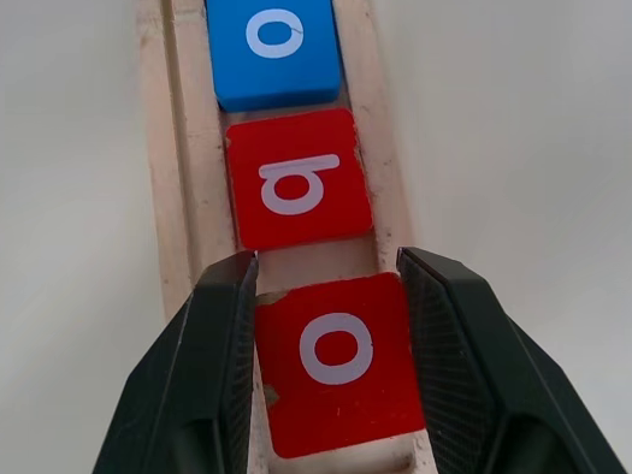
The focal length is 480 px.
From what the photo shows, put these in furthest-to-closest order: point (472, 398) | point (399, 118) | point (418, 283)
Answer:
point (399, 118)
point (418, 283)
point (472, 398)

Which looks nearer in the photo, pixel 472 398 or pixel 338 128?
pixel 472 398

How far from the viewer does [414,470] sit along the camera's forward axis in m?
0.106

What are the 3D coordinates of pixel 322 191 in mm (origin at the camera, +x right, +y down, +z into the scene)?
(1, -10, 103)

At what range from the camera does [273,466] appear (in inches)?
4.18

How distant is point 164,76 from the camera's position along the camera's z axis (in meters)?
0.115

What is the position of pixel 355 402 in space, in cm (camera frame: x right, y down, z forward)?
(0.8, 3.3, 9.5)

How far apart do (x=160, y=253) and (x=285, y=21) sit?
0.063 metres

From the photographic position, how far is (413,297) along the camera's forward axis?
9.2cm

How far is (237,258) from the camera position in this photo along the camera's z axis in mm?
94

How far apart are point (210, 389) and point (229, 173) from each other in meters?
0.058

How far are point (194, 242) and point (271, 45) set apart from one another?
0.051 metres

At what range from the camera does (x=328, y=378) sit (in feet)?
0.314

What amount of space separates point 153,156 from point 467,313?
3.20 inches

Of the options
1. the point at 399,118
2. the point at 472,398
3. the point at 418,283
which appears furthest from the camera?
the point at 399,118

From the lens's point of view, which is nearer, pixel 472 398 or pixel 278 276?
pixel 472 398

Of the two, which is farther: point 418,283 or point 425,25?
point 425,25

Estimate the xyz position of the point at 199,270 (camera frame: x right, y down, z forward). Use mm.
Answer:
(-27, 8, 109)

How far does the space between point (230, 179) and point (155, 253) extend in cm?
3.1

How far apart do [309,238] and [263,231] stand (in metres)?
0.010

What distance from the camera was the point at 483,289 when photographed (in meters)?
0.074

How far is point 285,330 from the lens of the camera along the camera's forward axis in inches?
3.81

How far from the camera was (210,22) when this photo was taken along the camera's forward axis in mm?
114
